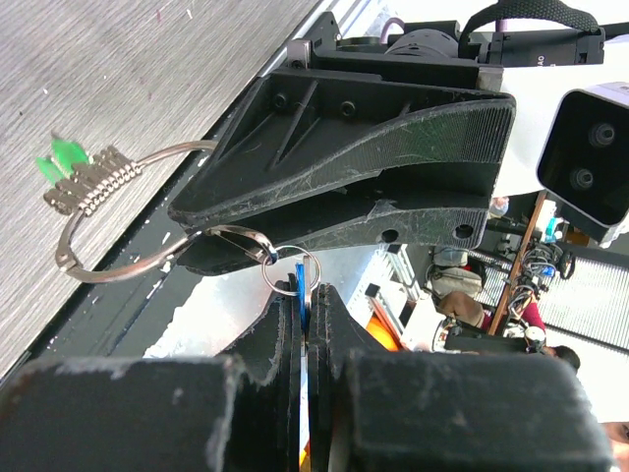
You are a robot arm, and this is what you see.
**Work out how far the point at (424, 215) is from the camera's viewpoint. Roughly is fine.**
Approx. 156 millimeters

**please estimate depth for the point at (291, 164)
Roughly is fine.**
Approx. 137 millimeters

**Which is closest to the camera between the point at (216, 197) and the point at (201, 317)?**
The point at (216, 197)

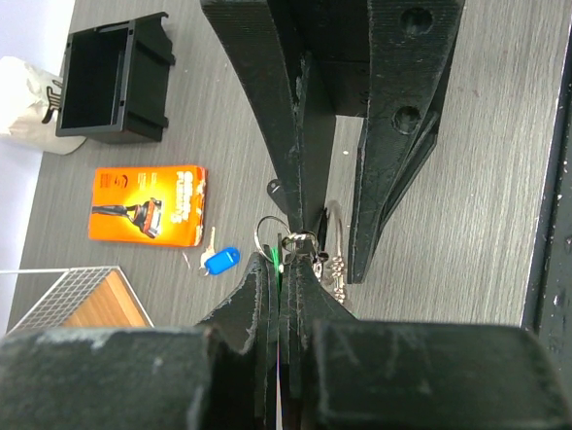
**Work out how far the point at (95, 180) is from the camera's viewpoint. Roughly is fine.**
Approx. 534 millimeters

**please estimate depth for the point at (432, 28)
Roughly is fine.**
Approx. 94 millimeters

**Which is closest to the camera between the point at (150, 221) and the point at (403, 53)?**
The point at (403, 53)

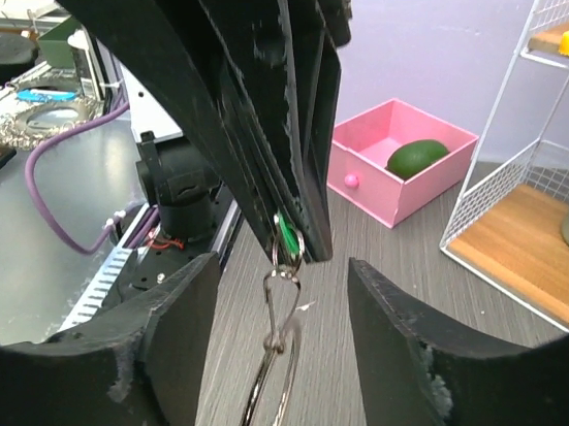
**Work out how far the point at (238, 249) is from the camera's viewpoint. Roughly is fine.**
Approx. 492 millimeters

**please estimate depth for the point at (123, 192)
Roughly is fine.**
Approx. 572 millimeters

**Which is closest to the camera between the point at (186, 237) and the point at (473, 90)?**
The point at (186, 237)

